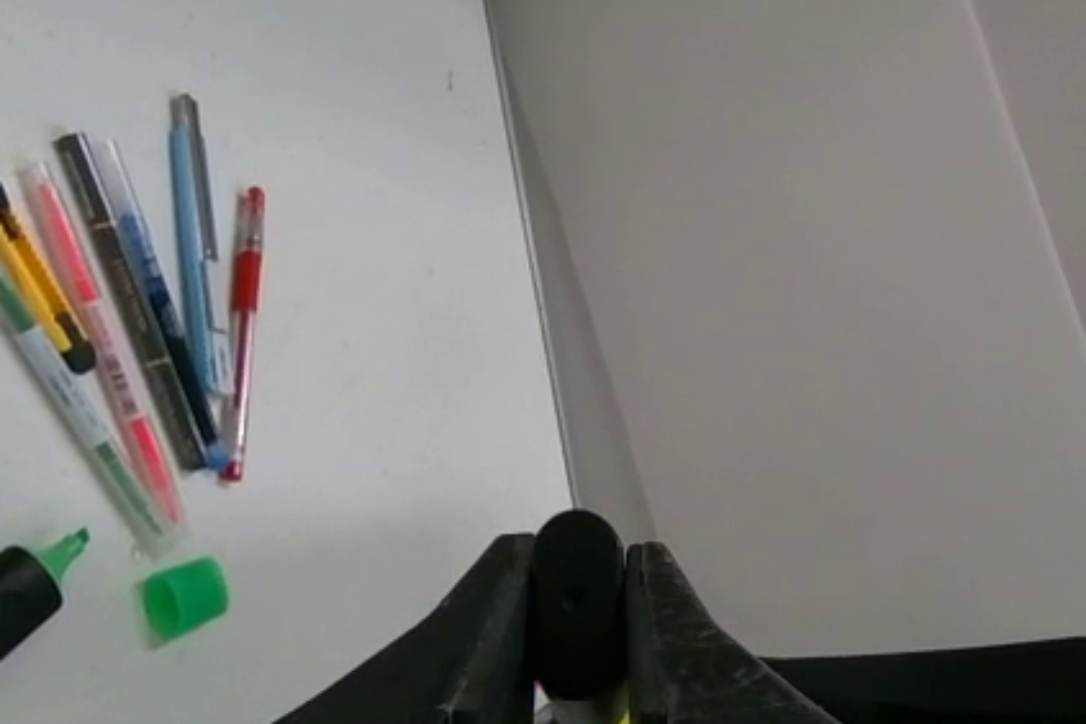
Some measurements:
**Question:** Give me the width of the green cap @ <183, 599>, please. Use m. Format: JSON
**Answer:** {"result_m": 0.032}

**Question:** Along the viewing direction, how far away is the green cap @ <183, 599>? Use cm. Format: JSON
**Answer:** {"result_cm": 39.4}

